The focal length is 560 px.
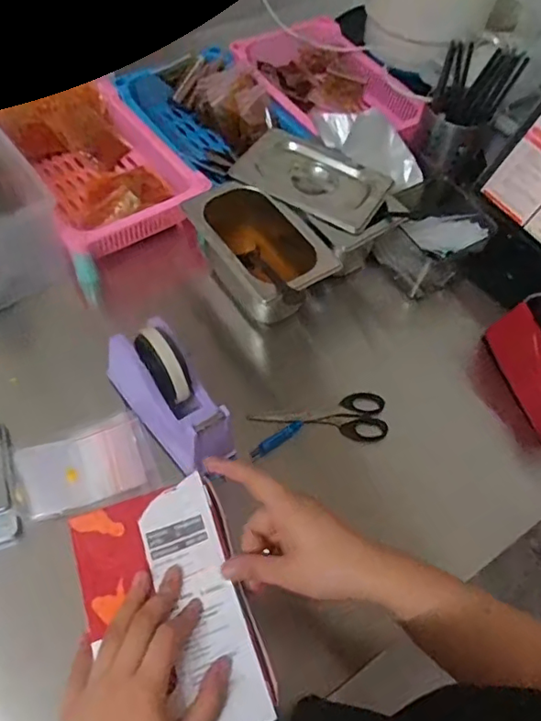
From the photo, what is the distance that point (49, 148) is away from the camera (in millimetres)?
794

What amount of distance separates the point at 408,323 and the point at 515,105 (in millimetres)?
319

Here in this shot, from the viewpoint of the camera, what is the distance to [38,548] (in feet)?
1.833

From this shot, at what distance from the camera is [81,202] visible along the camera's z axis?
76.3 centimetres

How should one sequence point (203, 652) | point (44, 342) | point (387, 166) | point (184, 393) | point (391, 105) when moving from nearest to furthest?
point (203, 652), point (184, 393), point (44, 342), point (387, 166), point (391, 105)

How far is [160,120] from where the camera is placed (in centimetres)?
85.2

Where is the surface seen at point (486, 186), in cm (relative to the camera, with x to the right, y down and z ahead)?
(28.4, -22.8, 73.8)

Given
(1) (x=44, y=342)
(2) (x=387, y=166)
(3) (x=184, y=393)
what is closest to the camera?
(3) (x=184, y=393)

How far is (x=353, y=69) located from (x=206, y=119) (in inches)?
10.25

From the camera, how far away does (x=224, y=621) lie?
410mm

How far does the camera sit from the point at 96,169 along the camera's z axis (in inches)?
31.62

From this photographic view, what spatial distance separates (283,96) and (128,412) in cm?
52.6

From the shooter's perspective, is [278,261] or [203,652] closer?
[203,652]

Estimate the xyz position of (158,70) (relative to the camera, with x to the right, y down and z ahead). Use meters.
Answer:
(-0.170, -0.439, 0.848)

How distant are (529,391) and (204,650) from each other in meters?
0.457

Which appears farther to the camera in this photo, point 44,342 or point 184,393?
point 44,342

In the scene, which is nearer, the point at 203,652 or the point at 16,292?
the point at 203,652

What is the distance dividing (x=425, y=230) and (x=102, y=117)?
49.4cm

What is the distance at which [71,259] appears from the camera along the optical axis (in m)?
0.674

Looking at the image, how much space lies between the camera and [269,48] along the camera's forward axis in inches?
35.73

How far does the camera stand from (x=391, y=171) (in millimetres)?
755

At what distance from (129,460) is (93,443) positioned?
0.134 ft

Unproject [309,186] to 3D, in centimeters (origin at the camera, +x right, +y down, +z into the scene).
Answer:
(4.7, -20.8, 67.1)
